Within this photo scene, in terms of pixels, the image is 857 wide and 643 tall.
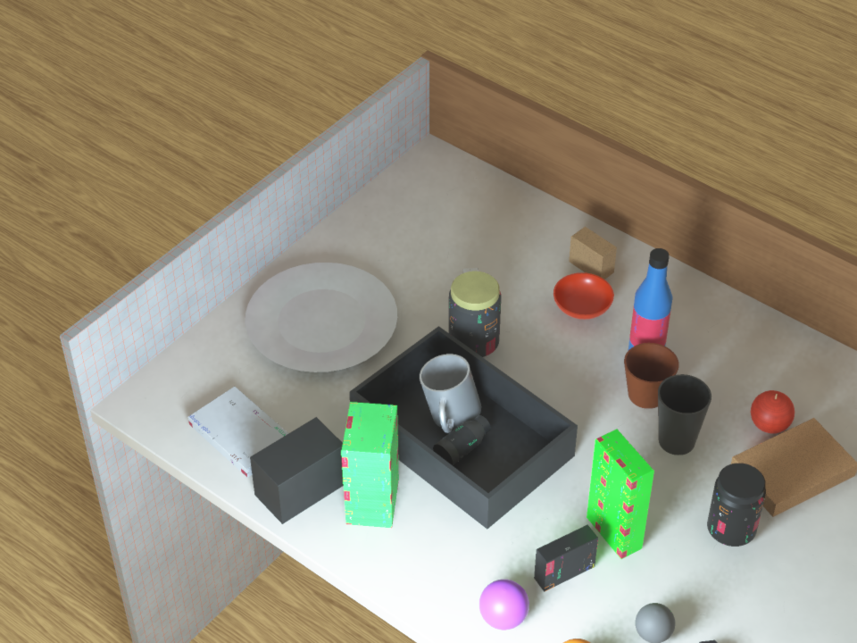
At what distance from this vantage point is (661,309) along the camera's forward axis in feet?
8.588

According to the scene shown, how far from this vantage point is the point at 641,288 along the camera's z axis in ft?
8.593

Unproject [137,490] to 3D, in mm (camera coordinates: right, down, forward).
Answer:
(-510, 296, 2880)

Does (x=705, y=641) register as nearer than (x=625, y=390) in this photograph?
Yes

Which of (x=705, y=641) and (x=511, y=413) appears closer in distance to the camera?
(x=705, y=641)

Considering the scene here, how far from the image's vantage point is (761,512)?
95.70 inches

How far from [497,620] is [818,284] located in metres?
0.823

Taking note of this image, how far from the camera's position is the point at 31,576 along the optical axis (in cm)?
340.7

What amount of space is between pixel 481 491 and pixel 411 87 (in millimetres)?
885

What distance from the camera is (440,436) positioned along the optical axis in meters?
2.612

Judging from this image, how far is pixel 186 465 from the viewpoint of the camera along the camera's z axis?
257.5 centimetres

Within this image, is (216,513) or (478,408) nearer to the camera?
(478,408)

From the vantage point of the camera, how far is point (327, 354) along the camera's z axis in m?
2.730

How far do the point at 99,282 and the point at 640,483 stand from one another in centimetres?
202.6

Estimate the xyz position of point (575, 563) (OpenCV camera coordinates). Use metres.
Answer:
(0.214, 0.352, 2.402)

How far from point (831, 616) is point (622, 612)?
30.2 centimetres

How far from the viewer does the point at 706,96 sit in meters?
4.495
